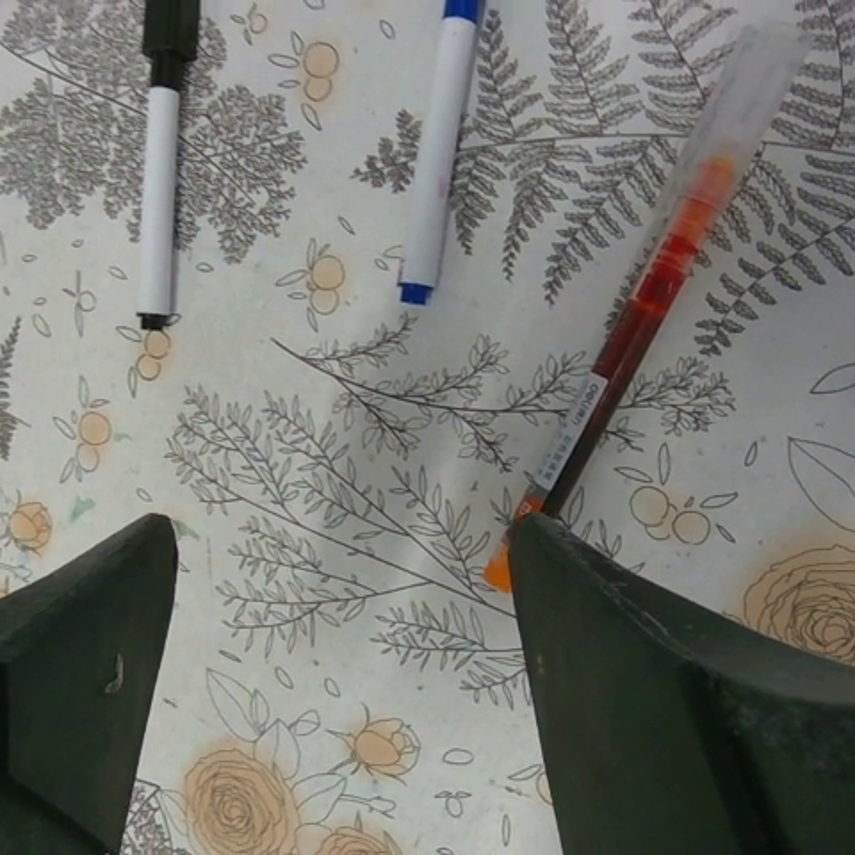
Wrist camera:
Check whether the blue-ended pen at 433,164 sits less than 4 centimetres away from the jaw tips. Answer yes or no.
No.
